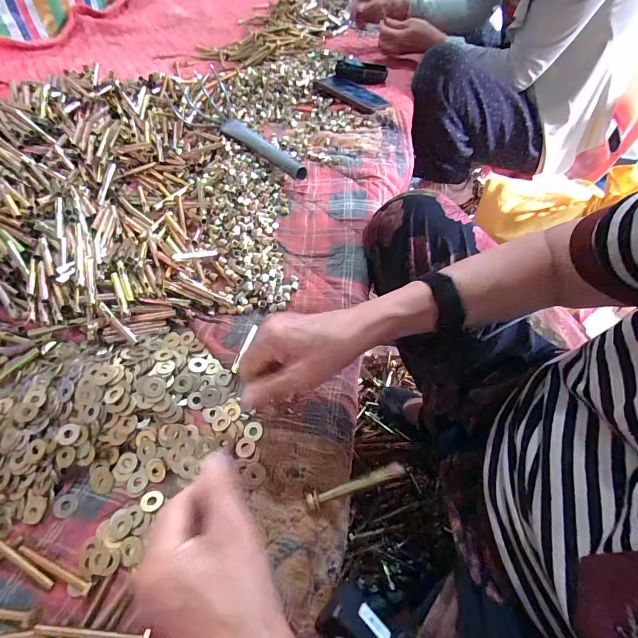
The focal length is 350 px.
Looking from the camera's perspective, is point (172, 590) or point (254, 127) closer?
point (172, 590)

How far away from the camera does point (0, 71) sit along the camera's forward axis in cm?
82.1

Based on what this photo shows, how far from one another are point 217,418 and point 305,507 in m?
0.125

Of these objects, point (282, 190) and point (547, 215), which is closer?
point (282, 190)

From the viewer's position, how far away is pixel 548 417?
313 mm

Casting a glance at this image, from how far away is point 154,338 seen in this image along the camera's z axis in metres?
0.420

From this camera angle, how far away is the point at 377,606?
503 millimetres

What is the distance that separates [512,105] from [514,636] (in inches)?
35.23

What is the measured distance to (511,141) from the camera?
2.739ft

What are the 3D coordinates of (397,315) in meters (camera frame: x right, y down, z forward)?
(0.066, -0.003, 0.294)

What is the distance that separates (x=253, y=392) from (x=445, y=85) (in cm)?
74.0

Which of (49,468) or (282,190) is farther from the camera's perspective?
(282,190)

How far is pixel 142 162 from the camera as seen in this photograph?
609 mm

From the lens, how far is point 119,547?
30.4 cm

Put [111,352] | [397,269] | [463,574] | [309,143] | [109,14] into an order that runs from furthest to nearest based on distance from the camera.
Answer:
1. [109,14]
2. [309,143]
3. [397,269]
4. [111,352]
5. [463,574]

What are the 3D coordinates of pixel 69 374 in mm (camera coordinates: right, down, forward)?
(-260, 58, 366)

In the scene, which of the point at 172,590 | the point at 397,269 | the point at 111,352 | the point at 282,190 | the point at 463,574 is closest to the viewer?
the point at 172,590

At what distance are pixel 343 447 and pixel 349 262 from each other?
9.33 inches

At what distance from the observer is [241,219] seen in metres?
0.505

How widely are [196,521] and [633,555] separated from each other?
268 millimetres

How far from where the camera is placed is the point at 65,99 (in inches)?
23.71

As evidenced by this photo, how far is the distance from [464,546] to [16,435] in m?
0.458

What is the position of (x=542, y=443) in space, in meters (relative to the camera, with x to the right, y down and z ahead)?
(0.198, 0.110, 0.310)
